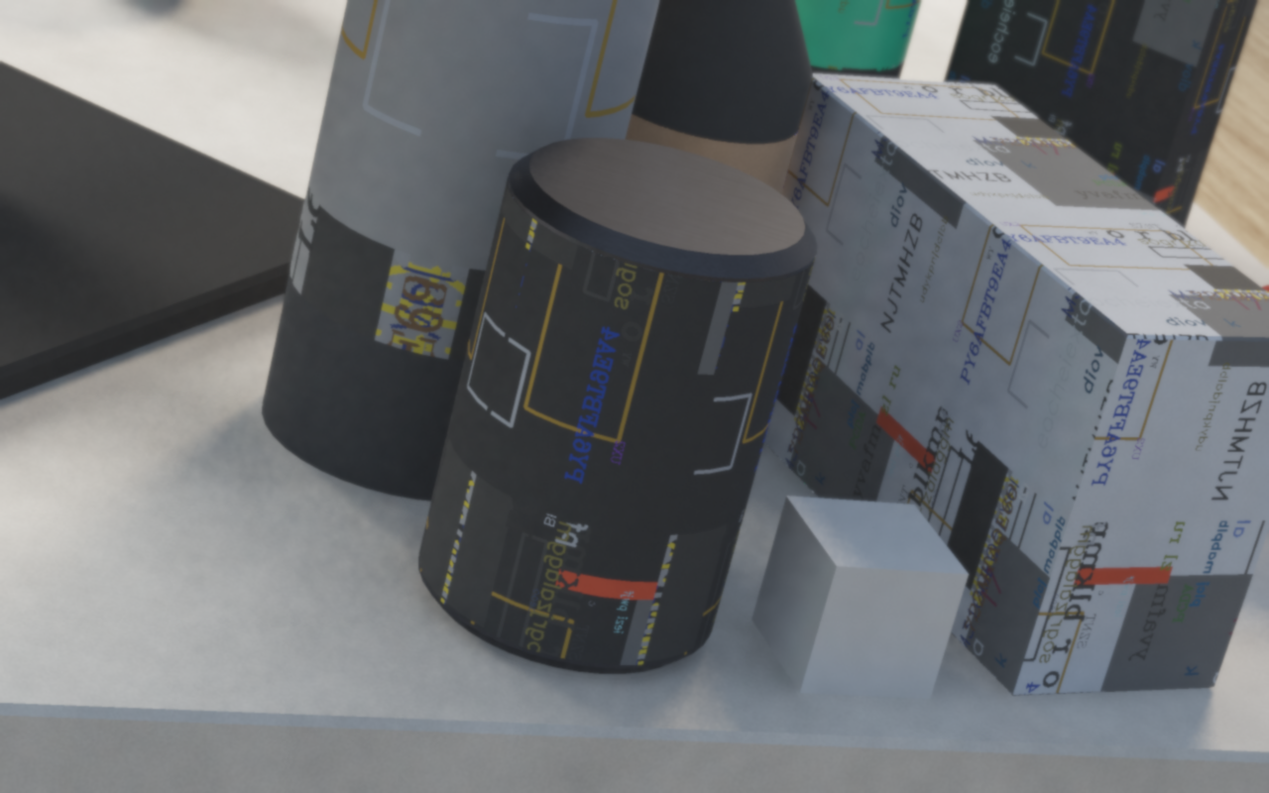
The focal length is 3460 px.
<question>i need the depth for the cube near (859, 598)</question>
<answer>82.7 cm</answer>
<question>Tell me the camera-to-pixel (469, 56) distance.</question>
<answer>83.3 cm</answer>
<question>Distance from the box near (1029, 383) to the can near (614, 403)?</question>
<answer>12.3 cm</answer>
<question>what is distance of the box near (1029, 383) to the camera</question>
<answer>85.4 cm</answer>
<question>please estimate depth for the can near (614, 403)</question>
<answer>78.6 cm</answer>
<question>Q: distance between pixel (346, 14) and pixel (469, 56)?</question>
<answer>4.4 cm</answer>
